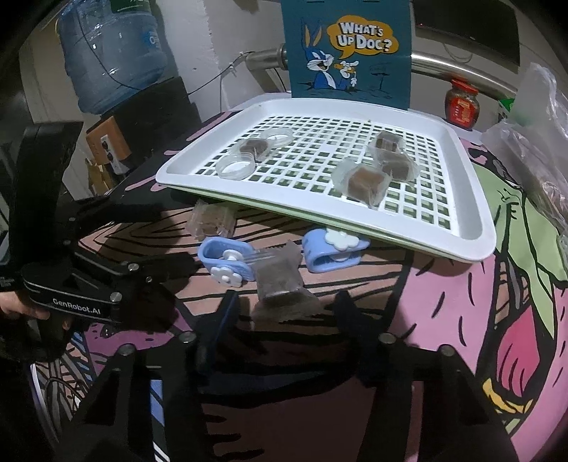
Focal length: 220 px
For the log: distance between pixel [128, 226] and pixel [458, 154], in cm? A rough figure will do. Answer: 38 cm
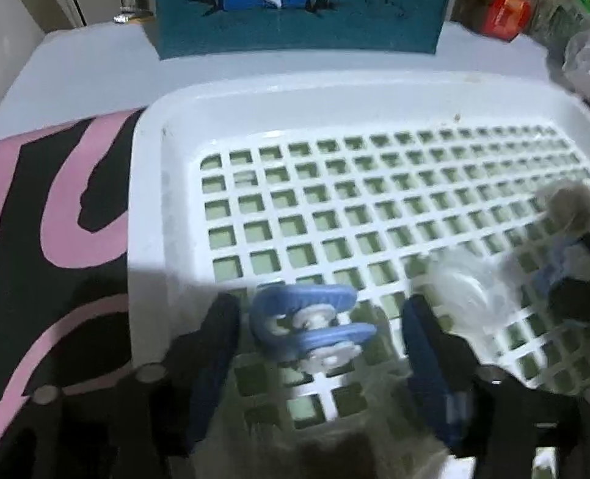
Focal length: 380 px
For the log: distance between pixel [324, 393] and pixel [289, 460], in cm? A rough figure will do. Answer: 3 cm
